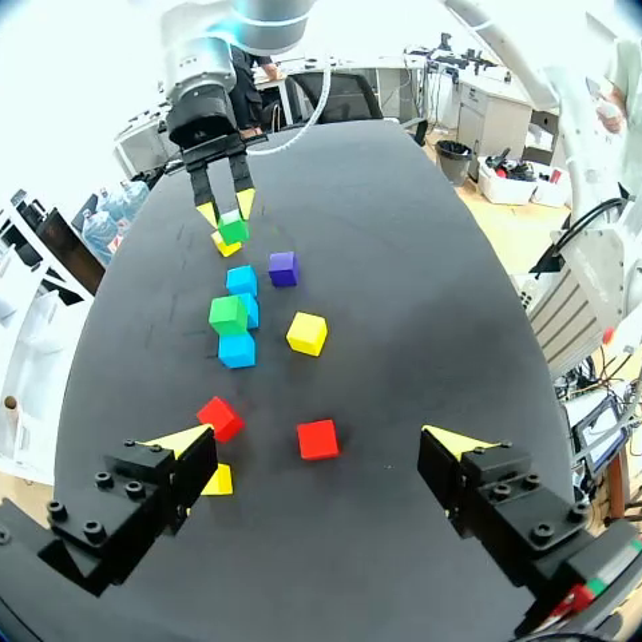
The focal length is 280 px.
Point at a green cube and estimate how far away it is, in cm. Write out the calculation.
Pixel: (228, 314)
Edges: (228, 296), (228, 335)
Size in pixels = 335 - 296 = 39 px
Actual size ≈ 3.9 cm
Depth = focal length · actual size / size in pixels = 280 · 3.9 / 39 = 28.0 cm
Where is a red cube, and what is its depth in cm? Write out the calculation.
Pixel: (317, 438)
Edges: (300, 444), (336, 437)
Size in pixels = √((336 - 300)² + (444 - 437)²) = 37 px
Actual size ≈ 3.1 cm
Depth = focal length · actual size / size in pixels = 280 · 3.1 / 37 = 23.5 cm
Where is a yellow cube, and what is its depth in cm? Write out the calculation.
Pixel: (308, 333)
Edges: (301, 352), (313, 314)
Size in pixels = √((313 - 301)² + (352 - 314)²) = 40 px
Actual size ≈ 4.1 cm
Depth = focal length · actual size / size in pixels = 280 · 4.1 / 40 = 28.7 cm
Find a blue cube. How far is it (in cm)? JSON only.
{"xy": [240, 277], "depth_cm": 33.1}
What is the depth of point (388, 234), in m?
0.375
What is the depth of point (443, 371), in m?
0.267
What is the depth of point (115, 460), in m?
0.060
